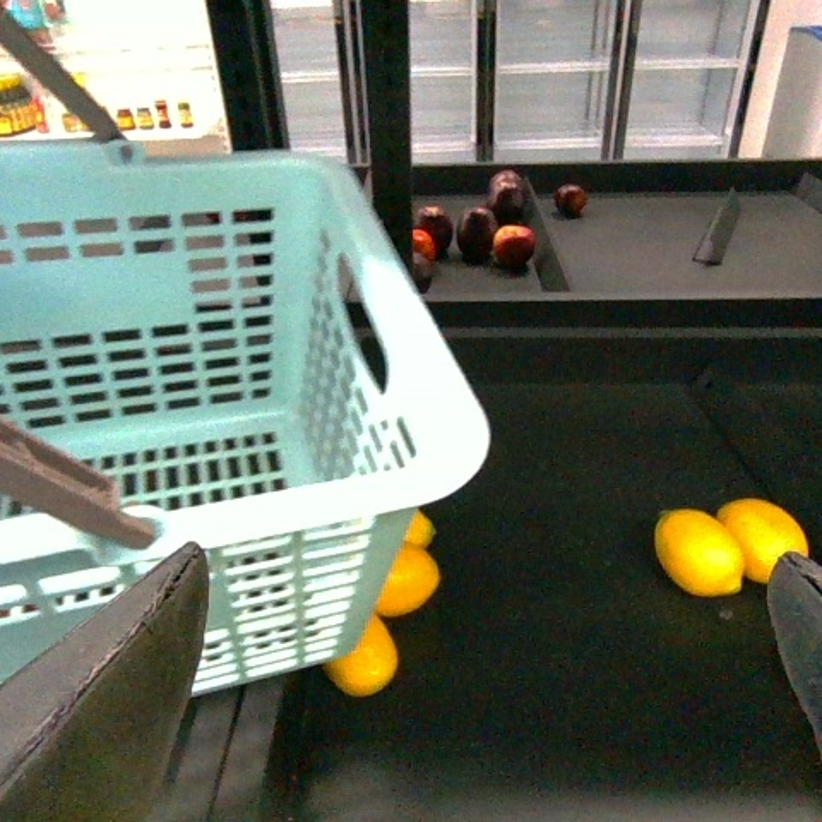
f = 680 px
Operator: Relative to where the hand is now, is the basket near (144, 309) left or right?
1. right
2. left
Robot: 2. left
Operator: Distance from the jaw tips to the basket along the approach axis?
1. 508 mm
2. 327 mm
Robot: 2. 327 mm
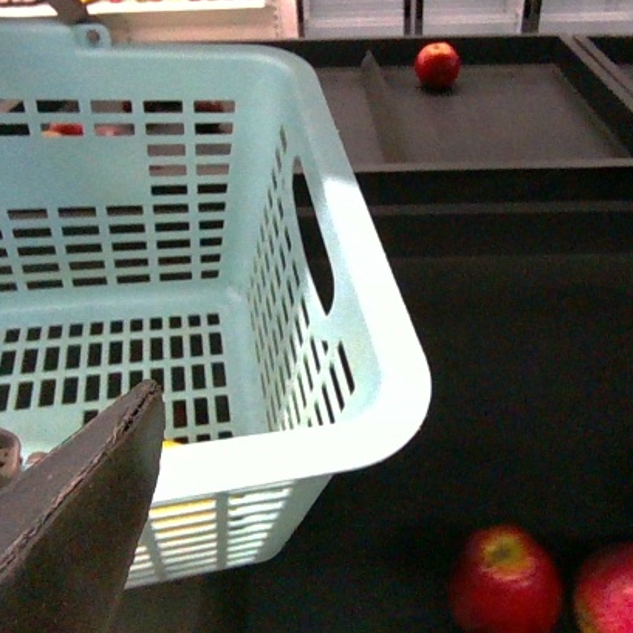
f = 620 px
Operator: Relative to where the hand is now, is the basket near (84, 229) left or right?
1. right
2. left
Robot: 2. left
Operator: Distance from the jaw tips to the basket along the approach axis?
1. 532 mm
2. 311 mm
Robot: 2. 311 mm
